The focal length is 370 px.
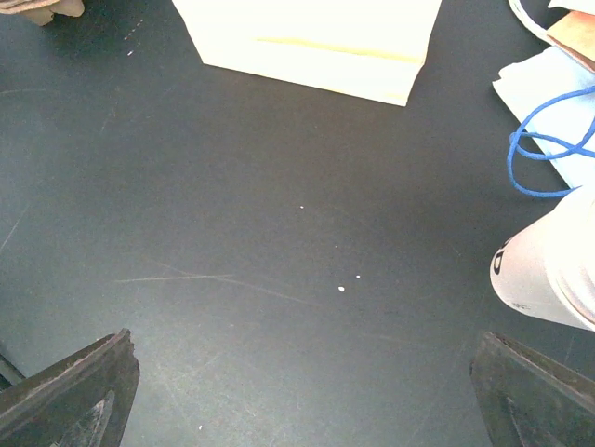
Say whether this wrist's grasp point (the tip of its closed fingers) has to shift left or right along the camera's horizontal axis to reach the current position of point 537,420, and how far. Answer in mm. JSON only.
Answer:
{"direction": "right", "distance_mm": 45}

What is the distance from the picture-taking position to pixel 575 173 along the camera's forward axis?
0.30 meters

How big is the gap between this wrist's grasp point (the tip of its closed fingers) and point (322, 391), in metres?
0.22

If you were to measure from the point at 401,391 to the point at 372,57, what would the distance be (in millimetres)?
266

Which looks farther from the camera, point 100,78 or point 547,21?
point 100,78

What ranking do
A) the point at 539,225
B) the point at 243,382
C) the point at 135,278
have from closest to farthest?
the point at 539,225
the point at 243,382
the point at 135,278

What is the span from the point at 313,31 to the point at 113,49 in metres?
0.24

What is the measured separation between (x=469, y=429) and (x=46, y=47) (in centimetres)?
56.1

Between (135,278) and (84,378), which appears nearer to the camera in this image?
(84,378)

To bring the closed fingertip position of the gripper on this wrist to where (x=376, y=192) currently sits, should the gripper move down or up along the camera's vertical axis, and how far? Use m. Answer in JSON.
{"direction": "up", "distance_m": 0.062}

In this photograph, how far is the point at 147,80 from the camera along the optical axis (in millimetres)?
380

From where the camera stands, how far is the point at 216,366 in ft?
1.01

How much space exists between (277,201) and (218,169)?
67 millimetres

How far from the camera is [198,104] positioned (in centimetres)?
36.6

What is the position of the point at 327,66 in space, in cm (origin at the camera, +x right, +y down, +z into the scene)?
(3.0, -13.7, 31.6)

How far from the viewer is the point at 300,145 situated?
1.124ft

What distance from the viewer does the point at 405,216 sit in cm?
31.6

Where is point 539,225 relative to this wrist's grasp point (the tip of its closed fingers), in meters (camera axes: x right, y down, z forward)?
(0.145, -0.033, 0.120)

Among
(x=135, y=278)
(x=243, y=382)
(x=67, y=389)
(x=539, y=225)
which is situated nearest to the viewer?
(x=67, y=389)

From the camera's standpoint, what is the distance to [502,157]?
317 millimetres

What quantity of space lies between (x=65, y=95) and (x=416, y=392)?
0.45 m

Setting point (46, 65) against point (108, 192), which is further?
point (46, 65)

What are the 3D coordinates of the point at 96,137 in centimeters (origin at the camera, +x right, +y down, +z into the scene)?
(-20.4, -9.0, 37.2)

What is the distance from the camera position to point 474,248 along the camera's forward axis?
0.30 meters

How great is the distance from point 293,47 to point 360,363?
26.7cm

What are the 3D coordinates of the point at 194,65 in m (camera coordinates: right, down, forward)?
(-0.103, -0.165, 0.377)

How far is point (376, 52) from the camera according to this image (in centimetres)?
28.3
